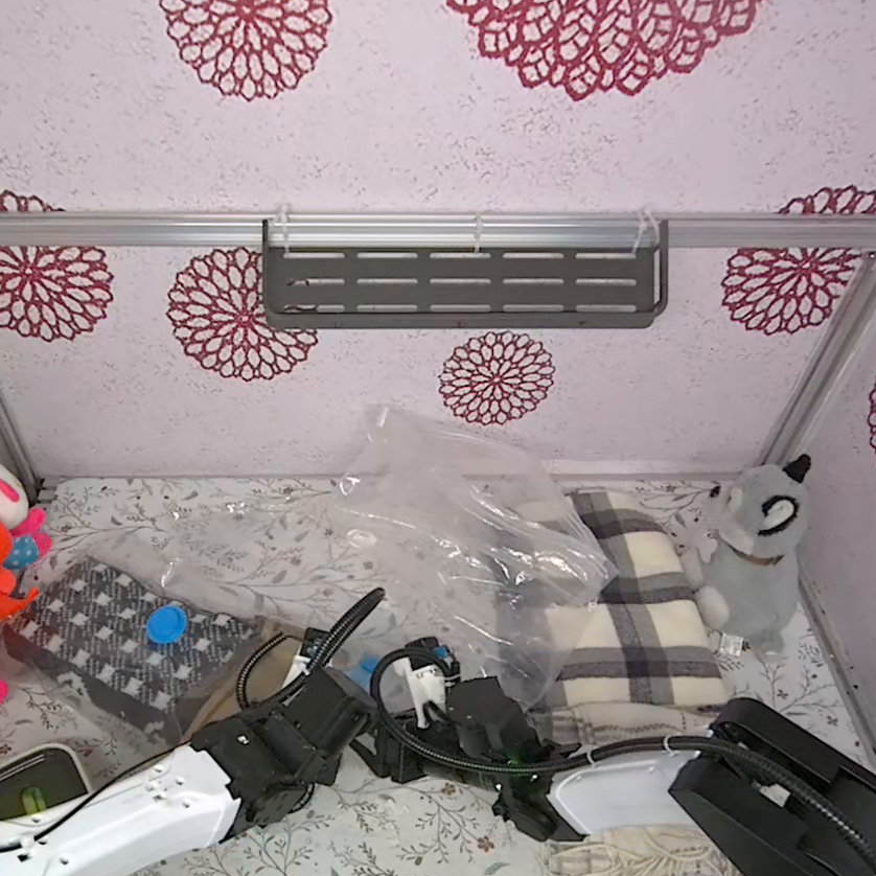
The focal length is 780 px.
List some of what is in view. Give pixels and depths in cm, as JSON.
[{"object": "grey plush husky toy", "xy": [734, 580], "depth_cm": 98.7}]
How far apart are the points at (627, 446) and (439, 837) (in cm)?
69.9
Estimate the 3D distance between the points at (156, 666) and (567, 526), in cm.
53.7
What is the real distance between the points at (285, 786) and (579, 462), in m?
0.854
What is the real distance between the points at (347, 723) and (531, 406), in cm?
69.8
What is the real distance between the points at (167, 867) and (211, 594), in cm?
37.0
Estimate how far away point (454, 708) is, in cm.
72.6
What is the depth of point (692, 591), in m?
1.054
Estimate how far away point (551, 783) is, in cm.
67.9
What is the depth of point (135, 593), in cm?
102.8
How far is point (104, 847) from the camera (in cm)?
49.0
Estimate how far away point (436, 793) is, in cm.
91.4
